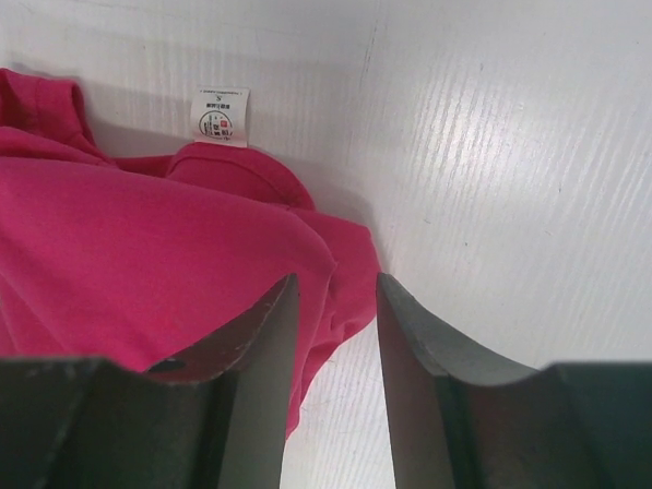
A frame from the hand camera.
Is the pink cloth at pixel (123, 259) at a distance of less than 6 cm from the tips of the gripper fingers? no
